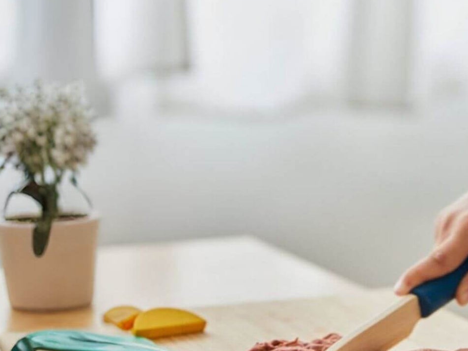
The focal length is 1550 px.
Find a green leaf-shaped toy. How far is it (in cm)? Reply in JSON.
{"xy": [84, 343], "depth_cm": 99.2}
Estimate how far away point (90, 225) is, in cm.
116.0
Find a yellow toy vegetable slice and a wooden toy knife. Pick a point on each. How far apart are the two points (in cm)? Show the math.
Yellow toy vegetable slice: at (166, 323), depth: about 102.5 cm
Wooden toy knife: at (400, 316), depth: about 97.0 cm
Offset across the image: about 15.2 cm
Depth offset = 102.5 - 97.0 = 5.5 cm
Total distance = sqrt(offset across the image^2 + depth offset^2) = sqrt(15.2^2 + 5.5^2) = 16.2 cm
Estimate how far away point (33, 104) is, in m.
1.121
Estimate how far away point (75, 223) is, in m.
1.148
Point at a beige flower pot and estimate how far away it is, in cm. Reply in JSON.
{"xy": [52, 267], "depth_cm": 115.2}
